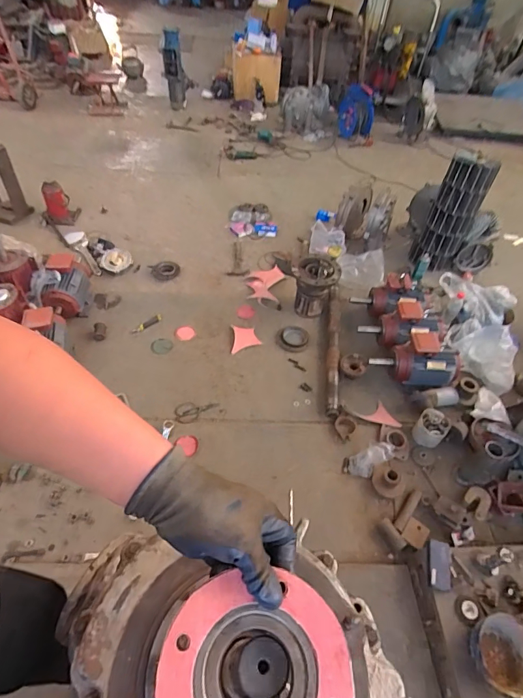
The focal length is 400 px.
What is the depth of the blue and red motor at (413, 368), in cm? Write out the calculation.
Opposite edges: (368, 364), (460, 369)
Actual size ≈ 40.2 cm
Size in the image = sqrt((460 - 368)^2 + (369 - 364)^2) = 92 px
Depth = focal length * actual size / size in the image = 400 * 40.2 / 92 = 174.8 cm
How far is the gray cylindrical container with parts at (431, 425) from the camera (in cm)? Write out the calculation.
Opposite edges: (440, 411), (419, 446)
Actual size ≈ 16.3 cm
Size in the image = sqrt((440 - 419)^2 + (446 - 411)^2) = 41 px
Depth = focal length * actual size / size in the image = 400 * 16.3 / 41 = 159.0 cm
